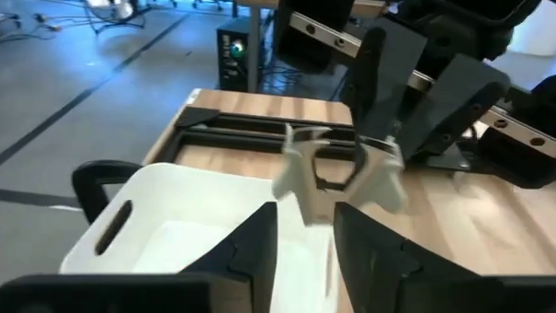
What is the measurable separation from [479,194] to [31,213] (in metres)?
1.643

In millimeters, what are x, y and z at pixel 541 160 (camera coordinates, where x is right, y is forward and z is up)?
(152, 168, -2)

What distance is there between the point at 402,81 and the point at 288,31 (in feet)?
0.273

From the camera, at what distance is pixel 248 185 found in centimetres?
29.0

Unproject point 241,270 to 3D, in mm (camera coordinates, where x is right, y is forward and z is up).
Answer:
(-7, 59, -23)

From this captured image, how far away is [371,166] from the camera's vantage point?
124mm

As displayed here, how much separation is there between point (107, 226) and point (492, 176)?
510 millimetres

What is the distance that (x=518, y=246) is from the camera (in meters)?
0.345

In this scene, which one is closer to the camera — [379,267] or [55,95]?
[379,267]

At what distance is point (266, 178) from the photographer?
40.9cm

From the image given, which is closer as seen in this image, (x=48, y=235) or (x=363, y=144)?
(x=363, y=144)

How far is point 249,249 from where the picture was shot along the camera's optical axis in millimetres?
68

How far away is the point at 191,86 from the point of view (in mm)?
2286

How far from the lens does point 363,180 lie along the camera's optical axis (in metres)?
0.129

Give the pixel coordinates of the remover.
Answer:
[319,207]

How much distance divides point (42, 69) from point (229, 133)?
8.921ft

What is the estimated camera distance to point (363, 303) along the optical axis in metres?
0.078
